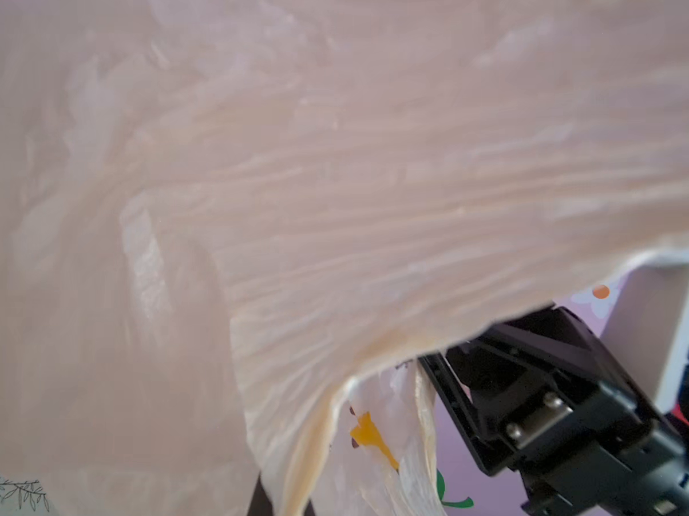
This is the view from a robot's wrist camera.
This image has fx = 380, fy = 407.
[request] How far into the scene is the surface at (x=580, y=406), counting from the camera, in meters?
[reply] 0.167
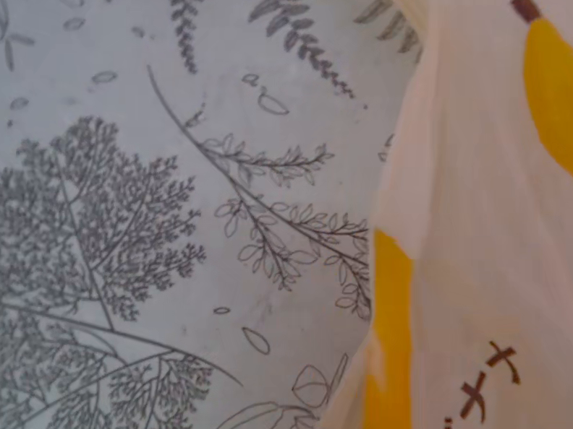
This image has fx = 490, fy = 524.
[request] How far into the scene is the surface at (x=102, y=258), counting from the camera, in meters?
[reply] 0.128
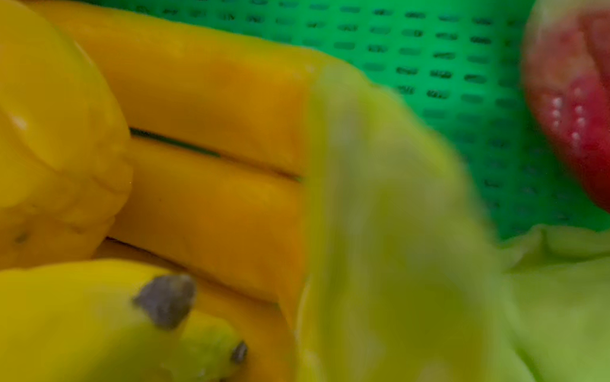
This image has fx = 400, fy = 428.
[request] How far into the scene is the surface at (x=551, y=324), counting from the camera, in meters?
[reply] 0.094
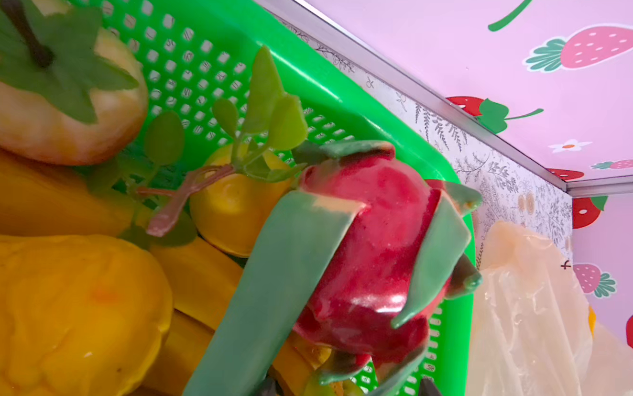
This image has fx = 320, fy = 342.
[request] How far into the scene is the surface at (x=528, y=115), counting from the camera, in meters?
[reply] 0.439
